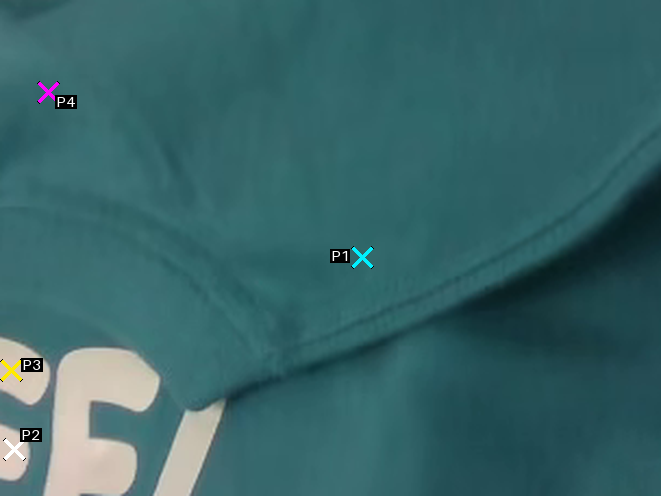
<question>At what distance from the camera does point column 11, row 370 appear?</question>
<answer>34.6 centimetres</answer>
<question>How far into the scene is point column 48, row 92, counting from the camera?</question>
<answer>32.5 centimetres</answer>
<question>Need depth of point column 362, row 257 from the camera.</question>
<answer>28.0 centimetres</answer>
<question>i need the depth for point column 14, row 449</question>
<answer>34.3 centimetres</answer>
